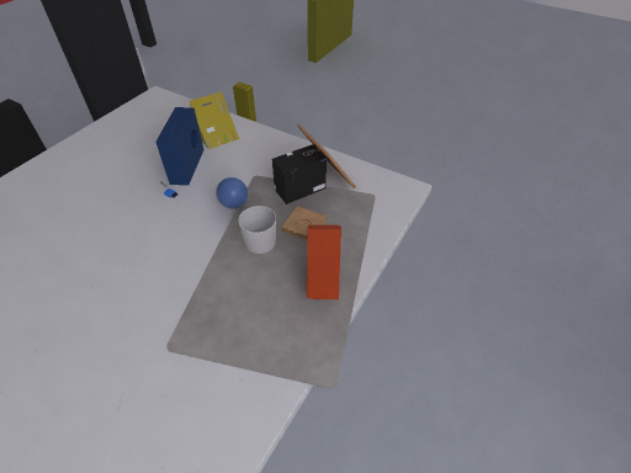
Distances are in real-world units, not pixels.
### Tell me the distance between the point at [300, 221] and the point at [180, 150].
30 cm

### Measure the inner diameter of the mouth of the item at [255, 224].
7 cm

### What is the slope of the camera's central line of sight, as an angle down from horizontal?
48°

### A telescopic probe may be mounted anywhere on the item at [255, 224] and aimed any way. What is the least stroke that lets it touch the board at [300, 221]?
2 cm

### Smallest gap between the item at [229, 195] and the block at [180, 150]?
10 cm

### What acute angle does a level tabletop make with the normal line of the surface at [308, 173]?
0°

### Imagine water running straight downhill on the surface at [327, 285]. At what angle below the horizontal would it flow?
59°

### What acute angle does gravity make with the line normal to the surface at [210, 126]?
51°

